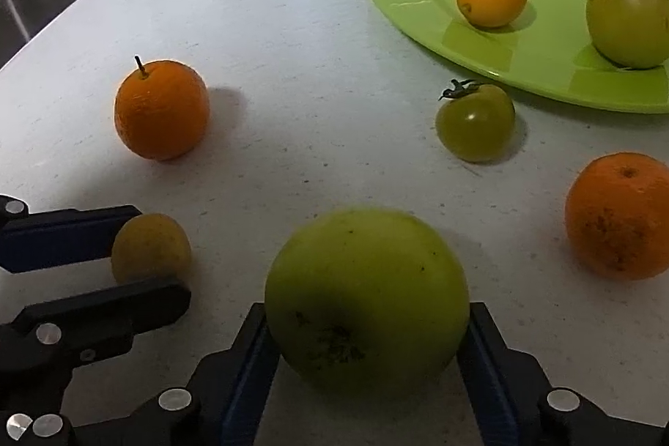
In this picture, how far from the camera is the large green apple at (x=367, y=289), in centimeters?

about 9.1 cm

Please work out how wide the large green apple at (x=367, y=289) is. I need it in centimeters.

about 4.7 cm

